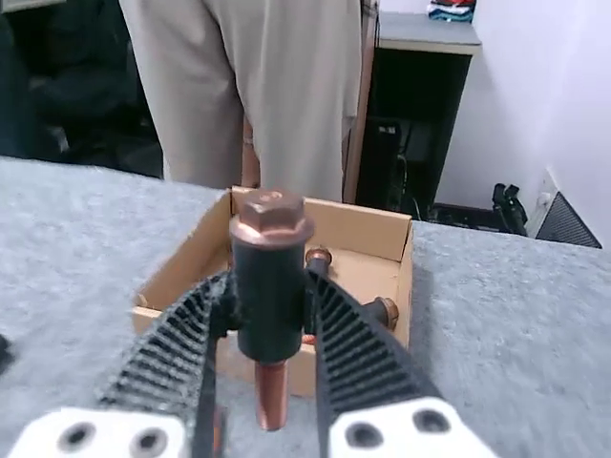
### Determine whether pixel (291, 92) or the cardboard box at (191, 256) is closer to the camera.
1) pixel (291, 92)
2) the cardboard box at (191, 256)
2

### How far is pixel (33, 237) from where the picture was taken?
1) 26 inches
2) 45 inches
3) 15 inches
3

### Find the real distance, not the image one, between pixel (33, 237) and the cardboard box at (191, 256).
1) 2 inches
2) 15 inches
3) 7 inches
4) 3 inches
3

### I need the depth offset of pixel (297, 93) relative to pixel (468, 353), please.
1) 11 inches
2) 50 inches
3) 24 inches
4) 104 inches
1

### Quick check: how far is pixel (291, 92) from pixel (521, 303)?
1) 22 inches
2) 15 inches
2

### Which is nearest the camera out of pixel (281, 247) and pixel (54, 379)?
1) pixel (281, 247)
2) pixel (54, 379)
1

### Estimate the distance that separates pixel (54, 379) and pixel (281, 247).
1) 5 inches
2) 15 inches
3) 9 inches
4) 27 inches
3

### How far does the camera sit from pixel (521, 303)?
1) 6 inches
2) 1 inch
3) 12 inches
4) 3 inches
3

